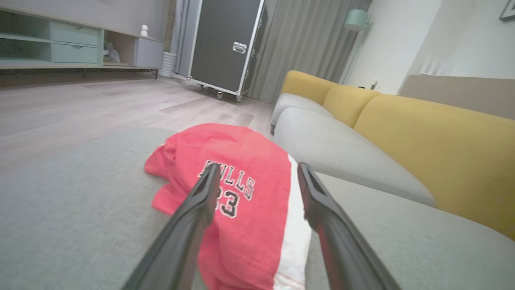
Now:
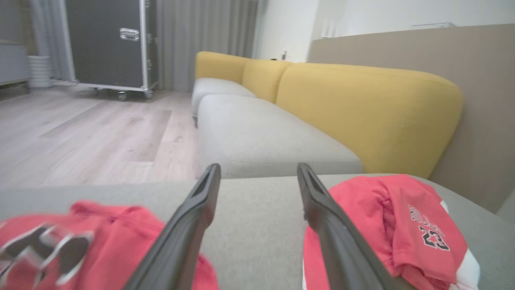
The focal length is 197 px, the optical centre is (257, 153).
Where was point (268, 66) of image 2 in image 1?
[354, 93]
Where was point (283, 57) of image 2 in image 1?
[372, 87]
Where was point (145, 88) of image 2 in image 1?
[238, 93]
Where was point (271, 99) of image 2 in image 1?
[349, 123]
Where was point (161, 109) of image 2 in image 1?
[246, 113]
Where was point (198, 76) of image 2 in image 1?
[284, 91]
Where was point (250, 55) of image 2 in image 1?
[337, 80]
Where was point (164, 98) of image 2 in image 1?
[250, 104]
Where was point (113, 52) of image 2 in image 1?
[223, 60]
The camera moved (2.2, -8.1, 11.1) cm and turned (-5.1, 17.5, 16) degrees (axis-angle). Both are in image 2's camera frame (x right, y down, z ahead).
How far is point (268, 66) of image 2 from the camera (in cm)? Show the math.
Same point in image 1: (354, 93)
Lens distortion: small
With the camera's turn undone = (354, 93) rotated by (5.1, -17.5, -16) degrees = (269, 64)
Shift in y = 64 - 66 = -2 px, too small to triangulate
Estimated depth ≈ 180.2 cm
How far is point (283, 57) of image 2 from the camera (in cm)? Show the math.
Same point in image 1: (372, 87)
Lens distortion: small
With the camera's turn undone = (372, 87) rotated by (5.1, -17.5, -16) degrees = (283, 55)
Shift in y = 55 - 57 = -2 px, too small to triangulate
Estimated depth ≈ 222.8 cm
